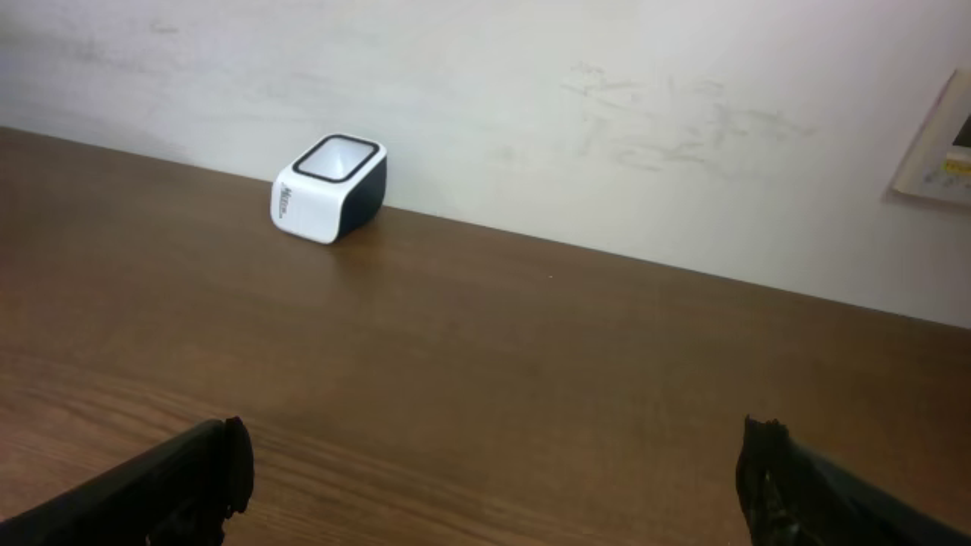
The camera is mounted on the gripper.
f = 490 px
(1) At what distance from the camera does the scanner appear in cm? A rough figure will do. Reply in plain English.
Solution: The estimated depth of the scanner from the camera is 52 centimeters.
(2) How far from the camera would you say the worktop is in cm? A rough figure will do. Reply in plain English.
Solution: The distance between the lens and the worktop is 42 centimeters.
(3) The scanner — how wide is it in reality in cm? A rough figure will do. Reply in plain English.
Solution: To grasp the scanner, the gripper must open about 12 centimeters.
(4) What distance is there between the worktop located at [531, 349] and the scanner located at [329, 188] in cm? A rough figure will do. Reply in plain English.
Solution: distance from the worktop to the scanner is roughly 27 centimeters
